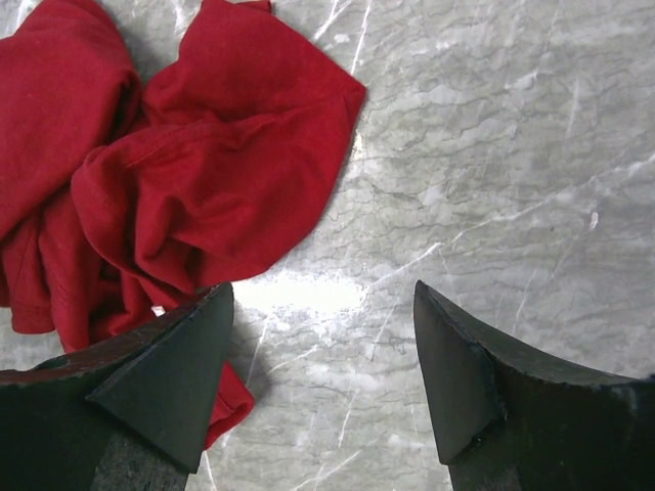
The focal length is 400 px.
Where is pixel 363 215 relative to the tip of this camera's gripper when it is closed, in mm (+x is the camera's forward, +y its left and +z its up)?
(99, -22, 36)

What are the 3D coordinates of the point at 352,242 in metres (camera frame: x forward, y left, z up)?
(0.253, -0.010, 0.000)

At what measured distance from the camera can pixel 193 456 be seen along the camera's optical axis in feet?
0.355

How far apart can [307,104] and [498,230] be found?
5.24 inches

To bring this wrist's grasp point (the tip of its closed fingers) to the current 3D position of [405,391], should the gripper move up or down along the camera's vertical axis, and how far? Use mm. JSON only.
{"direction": "down", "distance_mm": 77}

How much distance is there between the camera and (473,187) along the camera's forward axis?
229 mm

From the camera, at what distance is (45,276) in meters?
0.247

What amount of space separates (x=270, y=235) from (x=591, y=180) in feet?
0.589

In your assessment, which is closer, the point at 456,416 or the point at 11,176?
the point at 456,416

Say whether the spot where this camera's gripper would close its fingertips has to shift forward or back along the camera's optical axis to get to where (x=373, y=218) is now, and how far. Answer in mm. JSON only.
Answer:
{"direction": "forward", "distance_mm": 98}

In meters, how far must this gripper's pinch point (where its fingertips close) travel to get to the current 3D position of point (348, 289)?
0.111

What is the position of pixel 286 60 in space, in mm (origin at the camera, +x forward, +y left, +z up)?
(233, 29, 106)

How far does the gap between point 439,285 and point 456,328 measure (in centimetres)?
14.9

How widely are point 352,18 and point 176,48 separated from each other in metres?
0.119

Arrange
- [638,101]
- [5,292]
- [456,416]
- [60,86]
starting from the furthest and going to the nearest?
[5,292] > [60,86] > [638,101] > [456,416]

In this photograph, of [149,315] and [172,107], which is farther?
[149,315]

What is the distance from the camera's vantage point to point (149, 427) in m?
0.083

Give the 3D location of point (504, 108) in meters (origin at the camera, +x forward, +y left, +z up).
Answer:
(0.218, -0.092, 0.074)

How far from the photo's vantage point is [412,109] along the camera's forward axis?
231mm

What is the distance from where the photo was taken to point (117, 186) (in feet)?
0.675

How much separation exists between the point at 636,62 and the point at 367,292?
187 mm

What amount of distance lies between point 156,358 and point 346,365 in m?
0.195

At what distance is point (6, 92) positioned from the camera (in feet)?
0.772

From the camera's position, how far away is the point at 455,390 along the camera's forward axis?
0.308 feet

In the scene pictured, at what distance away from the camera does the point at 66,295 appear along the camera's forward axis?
0.785ft

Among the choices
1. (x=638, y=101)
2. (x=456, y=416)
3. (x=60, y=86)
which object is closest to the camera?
(x=456, y=416)

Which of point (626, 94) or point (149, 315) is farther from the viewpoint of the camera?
point (149, 315)
